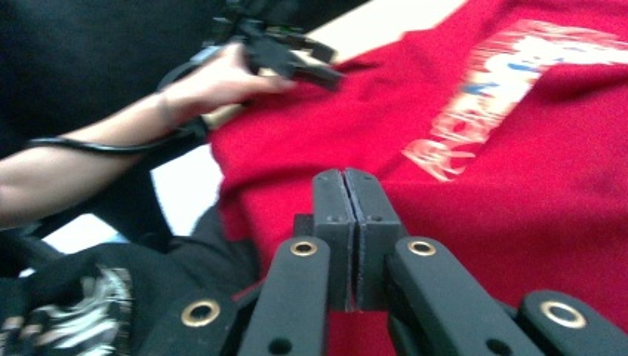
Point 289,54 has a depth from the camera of 357 mm.
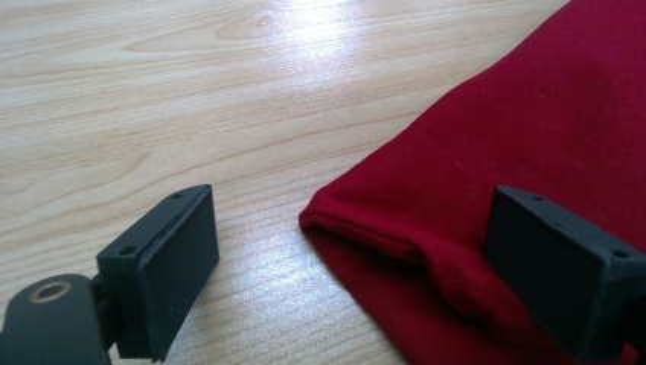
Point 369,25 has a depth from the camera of 158 mm.
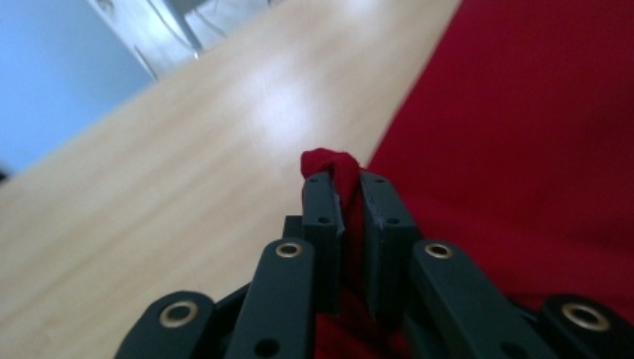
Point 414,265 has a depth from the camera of 70 mm.
